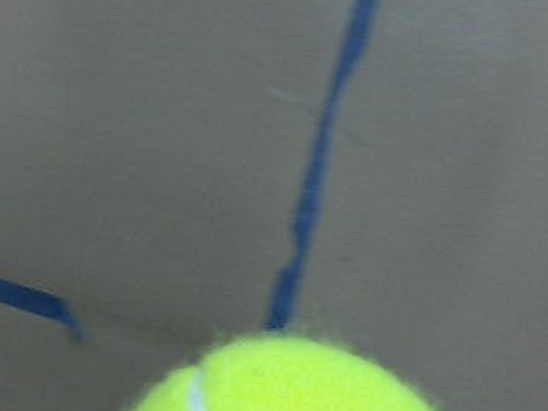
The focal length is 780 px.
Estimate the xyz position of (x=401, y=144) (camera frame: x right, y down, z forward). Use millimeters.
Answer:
(54, -26, 340)

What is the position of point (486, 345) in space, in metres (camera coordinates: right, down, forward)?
(0.088, 0.058, 0.341)

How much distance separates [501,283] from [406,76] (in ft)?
0.314

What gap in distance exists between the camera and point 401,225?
1.115 feet

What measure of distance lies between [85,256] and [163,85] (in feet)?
0.269

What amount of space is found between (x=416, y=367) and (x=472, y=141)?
3.88 inches

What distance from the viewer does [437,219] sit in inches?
13.40

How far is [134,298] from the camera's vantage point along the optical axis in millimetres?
338

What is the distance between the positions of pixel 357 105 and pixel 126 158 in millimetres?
103

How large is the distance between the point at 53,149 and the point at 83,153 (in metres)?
0.014

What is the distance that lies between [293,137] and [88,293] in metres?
0.111

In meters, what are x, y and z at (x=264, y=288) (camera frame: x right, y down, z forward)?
(-0.004, 0.035, 0.339)

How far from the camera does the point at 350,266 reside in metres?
0.340

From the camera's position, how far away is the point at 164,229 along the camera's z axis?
33.8 cm

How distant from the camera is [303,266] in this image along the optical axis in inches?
13.36

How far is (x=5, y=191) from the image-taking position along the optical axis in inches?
13.24

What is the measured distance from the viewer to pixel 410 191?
340 mm

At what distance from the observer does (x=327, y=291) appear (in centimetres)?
34.0
